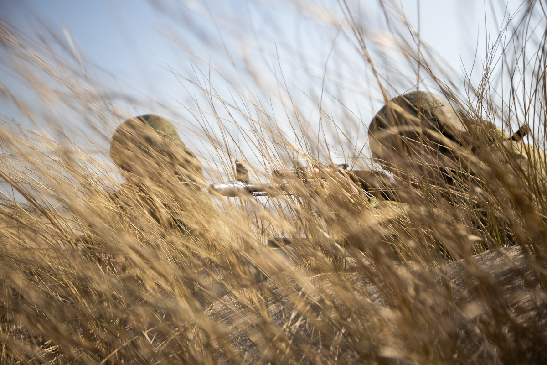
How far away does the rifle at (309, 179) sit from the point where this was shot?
about 90.7cm

